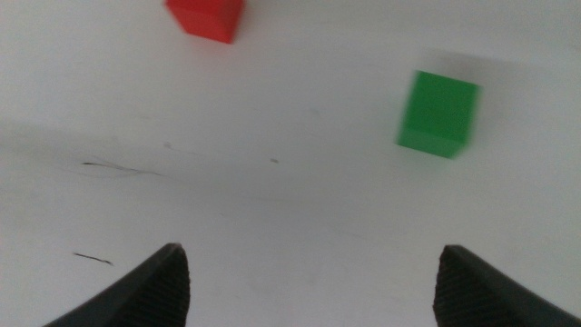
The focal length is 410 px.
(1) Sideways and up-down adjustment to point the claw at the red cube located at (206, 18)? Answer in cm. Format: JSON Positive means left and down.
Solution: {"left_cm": 8.3, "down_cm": -6.4}
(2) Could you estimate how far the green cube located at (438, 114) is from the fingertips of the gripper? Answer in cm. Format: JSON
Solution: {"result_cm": 22.9}
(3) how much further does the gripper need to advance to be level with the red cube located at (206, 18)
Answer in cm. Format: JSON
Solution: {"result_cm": 28.7}
